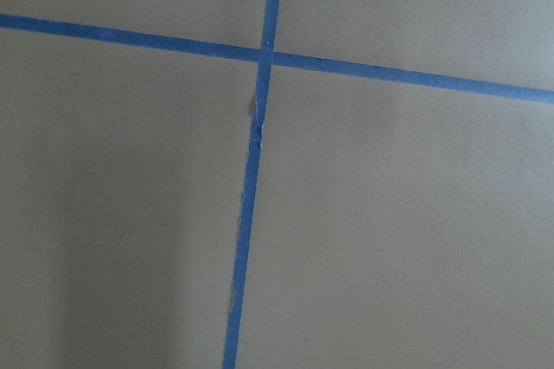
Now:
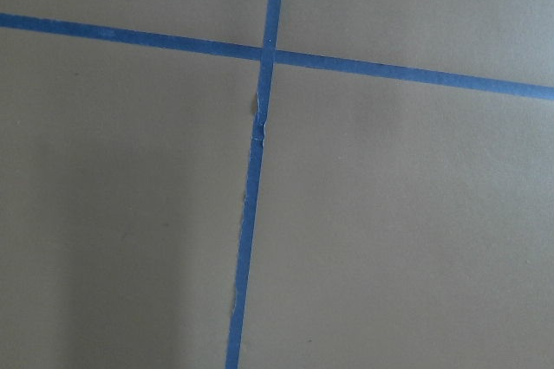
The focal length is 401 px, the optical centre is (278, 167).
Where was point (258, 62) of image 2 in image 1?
[256, 64]
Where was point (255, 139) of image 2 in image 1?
[253, 139]
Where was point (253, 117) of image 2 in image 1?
[251, 118]
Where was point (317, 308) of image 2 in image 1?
[314, 308]
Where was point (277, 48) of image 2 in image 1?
[274, 49]
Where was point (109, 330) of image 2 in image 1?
[107, 329]
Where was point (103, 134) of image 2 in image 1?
[102, 134]
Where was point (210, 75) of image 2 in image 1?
[208, 76]
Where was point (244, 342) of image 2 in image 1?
[241, 341]
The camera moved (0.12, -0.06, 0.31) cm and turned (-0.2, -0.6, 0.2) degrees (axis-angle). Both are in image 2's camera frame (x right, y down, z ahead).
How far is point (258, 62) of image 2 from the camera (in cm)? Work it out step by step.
Match in image 1: (256, 64)
Lens distortion: small
With the camera's turn undone = (256, 64) rotated by (0.2, 0.6, -0.2) degrees = (260, 63)
Shift in x = 260 - 258 = 2 px, too small to triangulate
Depth by eye ≈ 30.9 cm
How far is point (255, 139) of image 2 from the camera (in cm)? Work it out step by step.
Match in image 1: (253, 139)
Lens distortion: small
With the camera's turn undone = (253, 139) rotated by (0.2, 0.6, -0.2) degrees = (257, 138)
Shift in x = 257 - 255 = 2 px, too small to triangulate
Depth by eye ≈ 31.1 cm
